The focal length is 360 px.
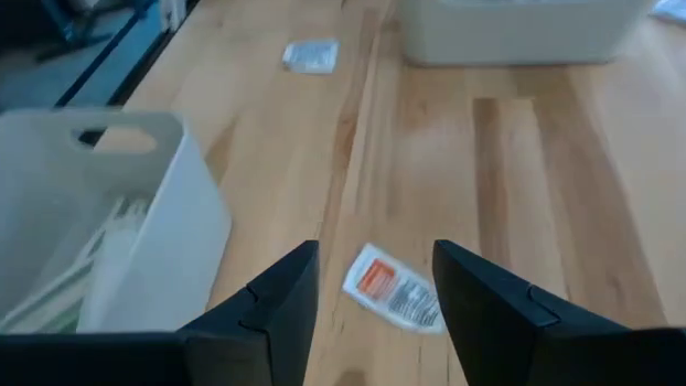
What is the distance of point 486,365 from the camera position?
0.074 m

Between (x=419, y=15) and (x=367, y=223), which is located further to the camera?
(x=419, y=15)

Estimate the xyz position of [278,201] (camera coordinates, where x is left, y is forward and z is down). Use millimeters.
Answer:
(45, 249, 6)

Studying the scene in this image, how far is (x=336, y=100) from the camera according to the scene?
300mm

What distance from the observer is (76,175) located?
24.4 cm

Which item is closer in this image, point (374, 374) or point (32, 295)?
point (374, 374)

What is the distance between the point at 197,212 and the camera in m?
0.196

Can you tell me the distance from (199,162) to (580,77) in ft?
0.944

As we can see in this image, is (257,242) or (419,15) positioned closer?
(257,242)

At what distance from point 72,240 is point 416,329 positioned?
0.237m

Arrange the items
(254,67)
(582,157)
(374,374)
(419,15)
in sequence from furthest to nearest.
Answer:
(254,67) → (419,15) → (582,157) → (374,374)

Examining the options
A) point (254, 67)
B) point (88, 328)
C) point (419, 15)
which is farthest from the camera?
point (254, 67)

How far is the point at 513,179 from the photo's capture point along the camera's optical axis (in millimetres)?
233

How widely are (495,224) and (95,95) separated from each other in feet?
7.075

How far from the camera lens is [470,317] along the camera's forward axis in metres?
0.080

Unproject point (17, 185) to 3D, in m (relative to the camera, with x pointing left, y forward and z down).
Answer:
(0.203, 0.222, -0.004)

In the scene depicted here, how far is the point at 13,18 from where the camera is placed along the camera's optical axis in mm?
2080

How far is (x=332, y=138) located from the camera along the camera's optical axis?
0.277m

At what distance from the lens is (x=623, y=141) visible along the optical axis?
0.238m

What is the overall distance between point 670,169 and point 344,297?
8.65 inches

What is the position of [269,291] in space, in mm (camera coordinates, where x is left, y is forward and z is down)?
(15, 72, 20)

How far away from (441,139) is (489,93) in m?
0.063

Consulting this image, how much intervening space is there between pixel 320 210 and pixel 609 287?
0.170 metres
